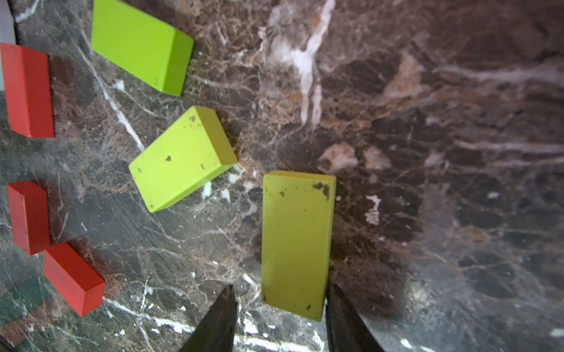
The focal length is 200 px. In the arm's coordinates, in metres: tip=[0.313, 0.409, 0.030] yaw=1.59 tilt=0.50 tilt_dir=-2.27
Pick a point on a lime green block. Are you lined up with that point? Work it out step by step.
Lime green block: at (296, 244)
Where the gripper would land: (280, 293)
Gap right in the picture: about 0.009 m
Gap up in the picture: about 0.027 m
Picture right, in the arm's axes = (cos(yaw), sin(yaw)) = (cos(1.59), sin(1.59)) = (-0.019, 1.000)
Picture up, in the arm's axes = (-sin(yaw), cos(yaw)) = (-1.000, -0.019)
Move = gap right * picture right + gap up * picture up = 0.009 * (-0.019, 1.000) + 0.027 * (-1.000, -0.019) = (-0.027, 0.008) m
Target = tip + move = (0.313, 0.409) + (-0.027, 0.008) = (0.286, 0.417) m
Length of the move = sqrt((-0.027)^2 + 0.008^2) = 0.028 m
Lined up (within 0.02 m)? 0.028 >= 0.02, so no
